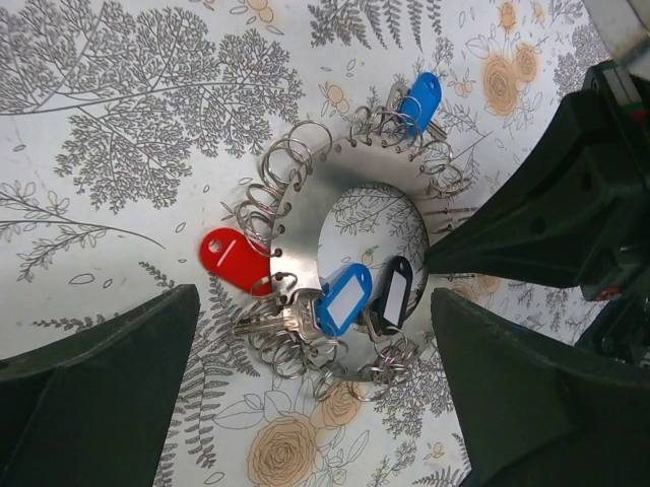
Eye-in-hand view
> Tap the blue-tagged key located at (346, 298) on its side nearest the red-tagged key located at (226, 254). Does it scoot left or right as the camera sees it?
Right
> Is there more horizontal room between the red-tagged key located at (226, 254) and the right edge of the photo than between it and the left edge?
Yes
